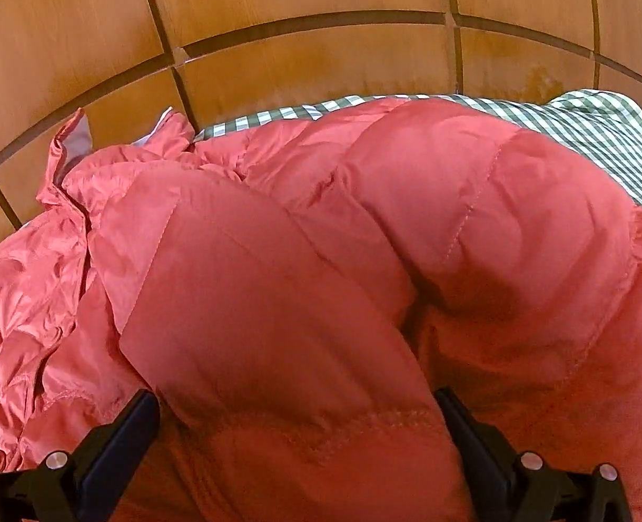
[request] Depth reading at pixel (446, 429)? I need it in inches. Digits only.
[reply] 3.2
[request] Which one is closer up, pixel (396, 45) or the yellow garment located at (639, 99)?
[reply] Not visible.
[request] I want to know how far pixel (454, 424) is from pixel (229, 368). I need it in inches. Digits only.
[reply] 2.8
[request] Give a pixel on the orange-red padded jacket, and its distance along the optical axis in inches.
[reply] (345, 318), 3.7 in
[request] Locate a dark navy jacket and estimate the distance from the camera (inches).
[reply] Can't see any dark navy jacket.
